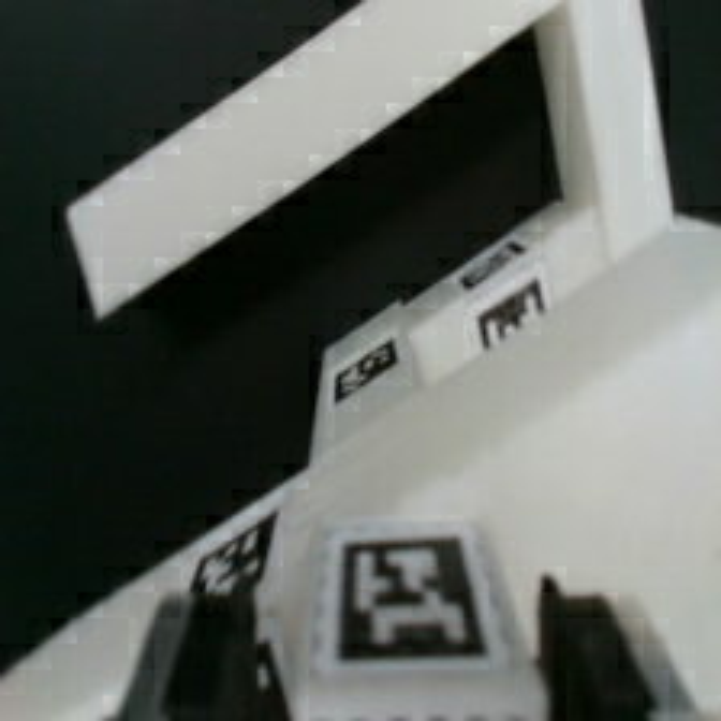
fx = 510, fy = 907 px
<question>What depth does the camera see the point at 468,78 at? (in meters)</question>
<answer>0.176 meters</answer>
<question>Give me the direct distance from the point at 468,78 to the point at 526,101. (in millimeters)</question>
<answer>21 millimeters</answer>
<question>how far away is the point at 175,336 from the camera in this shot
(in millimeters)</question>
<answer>186 millimeters</answer>
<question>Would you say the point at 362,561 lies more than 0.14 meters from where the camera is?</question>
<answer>nope</answer>
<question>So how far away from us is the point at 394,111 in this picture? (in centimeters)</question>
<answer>14.6 centimeters</answer>
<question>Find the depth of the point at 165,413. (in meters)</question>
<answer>0.190 meters</answer>
